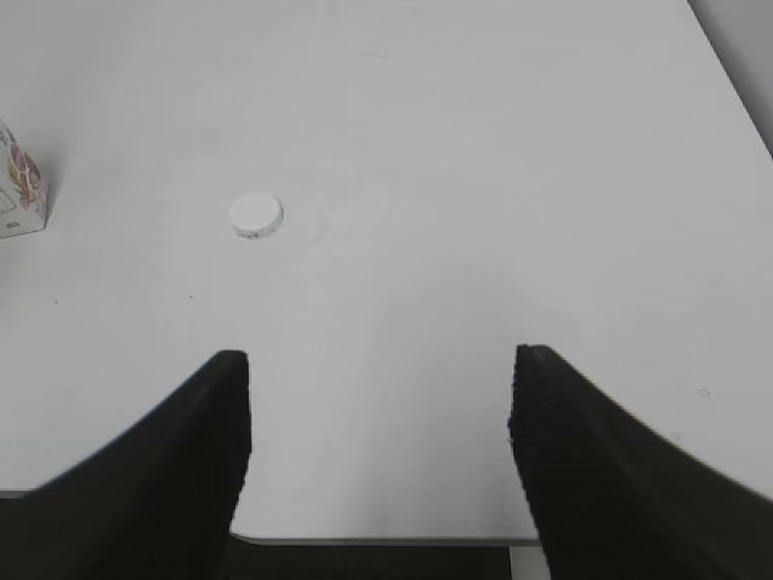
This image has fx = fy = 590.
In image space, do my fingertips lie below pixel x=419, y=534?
no
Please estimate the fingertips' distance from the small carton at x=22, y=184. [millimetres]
398 millimetres
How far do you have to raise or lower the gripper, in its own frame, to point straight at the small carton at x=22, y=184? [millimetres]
46 millimetres down
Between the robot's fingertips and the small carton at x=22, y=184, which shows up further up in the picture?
the small carton at x=22, y=184
